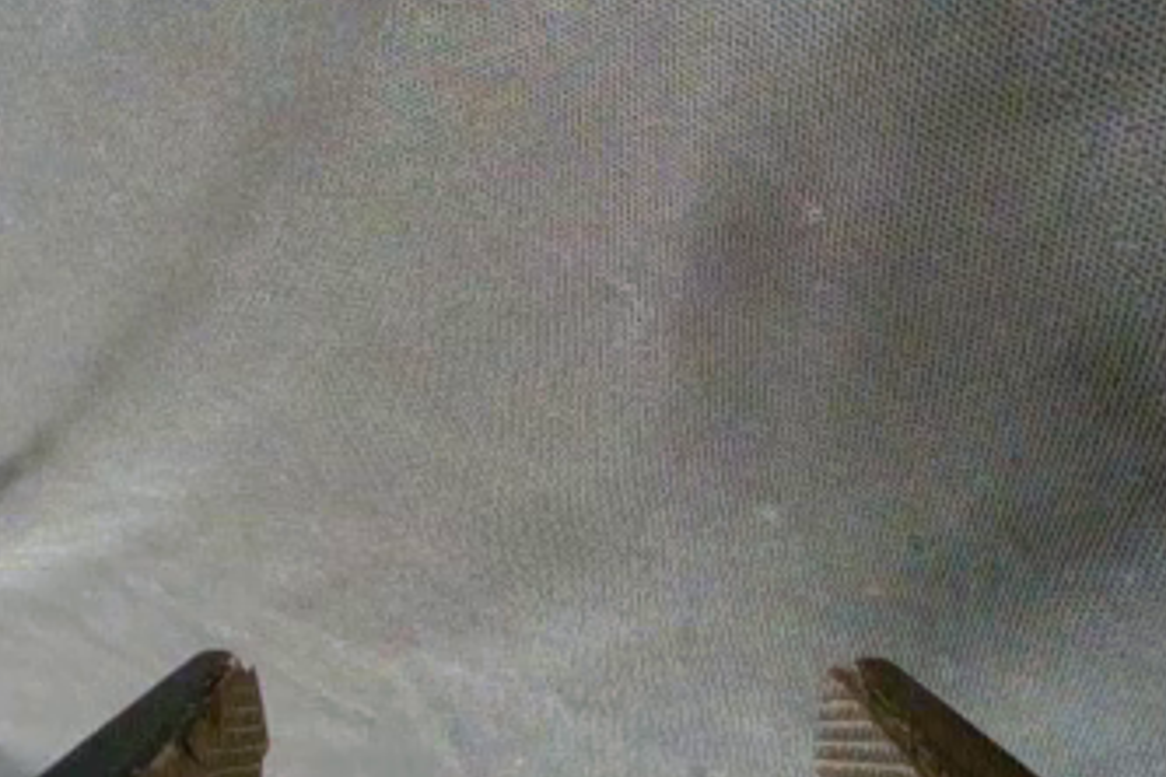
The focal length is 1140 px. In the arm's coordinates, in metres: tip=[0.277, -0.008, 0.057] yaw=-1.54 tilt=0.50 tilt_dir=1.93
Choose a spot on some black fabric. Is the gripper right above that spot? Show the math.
Black fabric: at (411, 183)
Going straight down, the gripper lands at: (783, 310)
Gap right in the picture ≈ -0.057 m
Gap up in the picture ≈ 0.004 m
Picture right, in the arm's axes = (cos(yaw), sin(yaw)) = (cos(-1.54), sin(-1.54)) = (0.031, -1.000)
Picture up, in the arm's axes = (-sin(yaw), cos(yaw)) = (1.000, 0.031)
Move = gap right × picture right + gap up × picture up = -0.057 × (0.031, -1.000) + 0.004 × (1.000, 0.031) = (0.002, 0.057) m
Goal = tip + move = (0.277, -0.008) + (0.002, 0.057) = (0.279, 0.049) m
Length of the move = √(0.002² + 0.057²) = 0.057 m
Lined up (within 0.02 m)? 0.057 ≥ 0.02, so no
